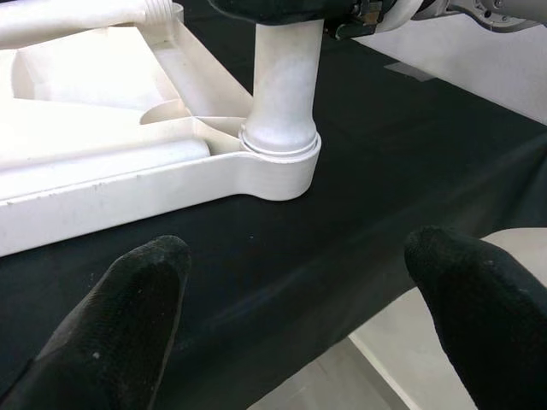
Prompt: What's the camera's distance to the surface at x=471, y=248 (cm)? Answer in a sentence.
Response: The range from the camera to the surface at x=471, y=248 is 7.9cm.

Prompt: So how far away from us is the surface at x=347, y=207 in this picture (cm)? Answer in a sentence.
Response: From where the picture was taken, the surface at x=347, y=207 is about 24.9cm away.

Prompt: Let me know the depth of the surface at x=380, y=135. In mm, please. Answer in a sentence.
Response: In this image, the depth of the surface at x=380, y=135 is roughly 329mm.

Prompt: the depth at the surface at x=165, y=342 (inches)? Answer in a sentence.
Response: The distance from the camera to the surface at x=165, y=342 is 3.1in.

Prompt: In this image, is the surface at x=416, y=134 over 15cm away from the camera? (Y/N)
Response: Y

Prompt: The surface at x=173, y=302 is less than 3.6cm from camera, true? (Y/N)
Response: N

